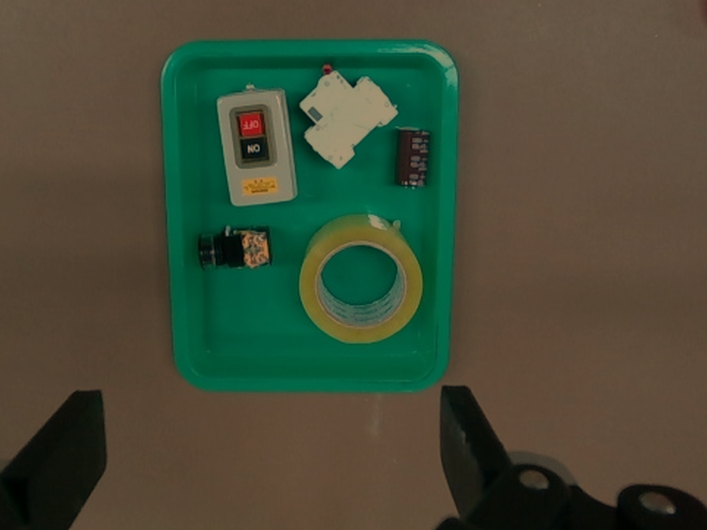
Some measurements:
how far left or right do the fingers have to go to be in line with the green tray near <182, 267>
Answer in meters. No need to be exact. 0.11 m left
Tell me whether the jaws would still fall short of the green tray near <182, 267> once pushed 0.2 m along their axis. yes
